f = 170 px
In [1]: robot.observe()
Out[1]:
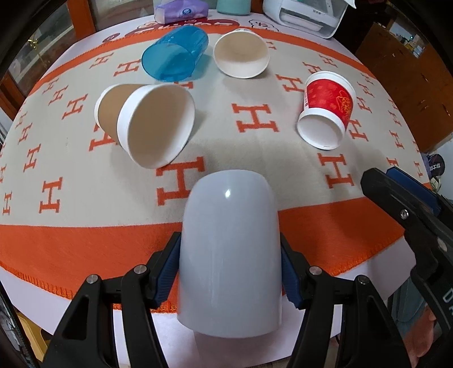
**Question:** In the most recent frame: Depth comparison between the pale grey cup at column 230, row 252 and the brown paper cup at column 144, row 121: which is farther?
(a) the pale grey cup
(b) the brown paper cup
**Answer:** b

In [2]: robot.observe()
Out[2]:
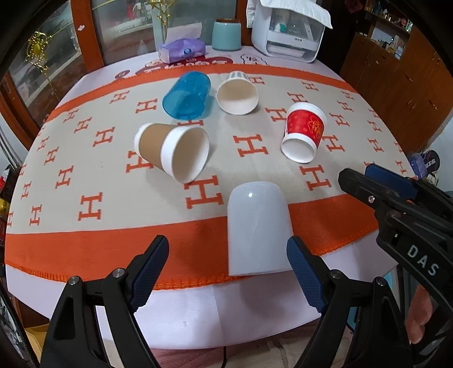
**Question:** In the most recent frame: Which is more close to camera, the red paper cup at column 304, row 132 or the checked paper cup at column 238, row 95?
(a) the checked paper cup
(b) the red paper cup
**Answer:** b

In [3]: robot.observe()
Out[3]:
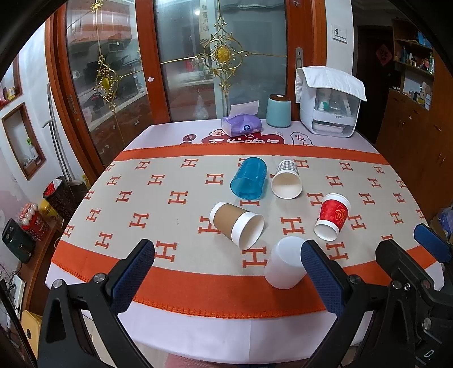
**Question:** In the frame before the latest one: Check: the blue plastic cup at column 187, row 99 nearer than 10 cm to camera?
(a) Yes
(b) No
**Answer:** b

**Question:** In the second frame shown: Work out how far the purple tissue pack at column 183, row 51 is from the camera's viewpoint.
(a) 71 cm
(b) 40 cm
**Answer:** b

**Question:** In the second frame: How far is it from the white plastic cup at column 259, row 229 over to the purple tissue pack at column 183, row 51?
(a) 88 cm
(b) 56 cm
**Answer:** b

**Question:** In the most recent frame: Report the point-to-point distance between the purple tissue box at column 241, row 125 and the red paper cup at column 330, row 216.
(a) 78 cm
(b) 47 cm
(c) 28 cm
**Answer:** b

